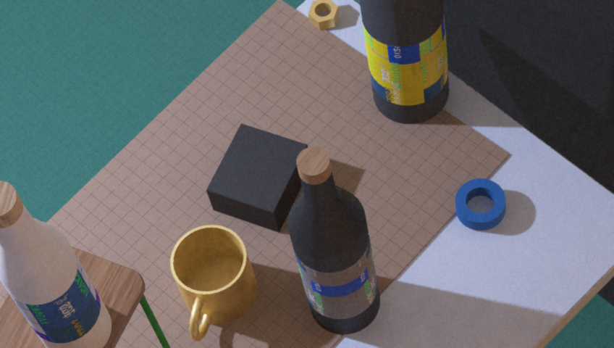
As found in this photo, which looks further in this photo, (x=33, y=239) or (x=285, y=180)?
(x=285, y=180)

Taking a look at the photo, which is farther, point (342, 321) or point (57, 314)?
point (342, 321)

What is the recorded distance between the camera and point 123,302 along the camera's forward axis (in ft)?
4.149

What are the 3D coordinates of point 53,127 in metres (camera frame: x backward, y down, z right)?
(-2.516, -0.080, -0.433)

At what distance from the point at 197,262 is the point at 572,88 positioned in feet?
1.801

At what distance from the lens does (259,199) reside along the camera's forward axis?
1.604m

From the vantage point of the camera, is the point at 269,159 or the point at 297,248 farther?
the point at 269,159

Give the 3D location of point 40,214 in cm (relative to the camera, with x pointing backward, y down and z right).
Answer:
(-243.3, 6.6, -43.9)

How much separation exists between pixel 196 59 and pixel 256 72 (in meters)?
0.821

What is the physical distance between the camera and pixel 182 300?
160.8cm

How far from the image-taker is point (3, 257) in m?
1.105

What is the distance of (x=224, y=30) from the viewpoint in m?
2.575

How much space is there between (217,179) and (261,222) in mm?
67

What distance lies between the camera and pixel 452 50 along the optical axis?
80.20 inches

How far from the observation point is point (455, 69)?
2.076 m

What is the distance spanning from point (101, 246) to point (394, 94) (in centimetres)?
36.9

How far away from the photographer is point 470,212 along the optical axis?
62.92 inches

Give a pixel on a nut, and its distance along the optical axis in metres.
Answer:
[326, 19], 1.750 metres
